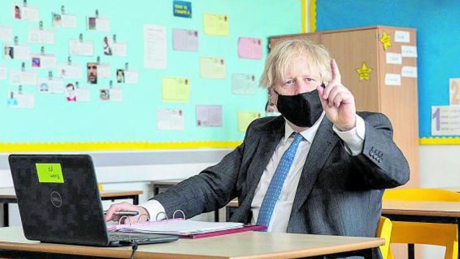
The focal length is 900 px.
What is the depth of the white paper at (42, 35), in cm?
539.5
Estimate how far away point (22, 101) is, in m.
5.30
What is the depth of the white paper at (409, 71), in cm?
628.5
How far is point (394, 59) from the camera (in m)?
6.23
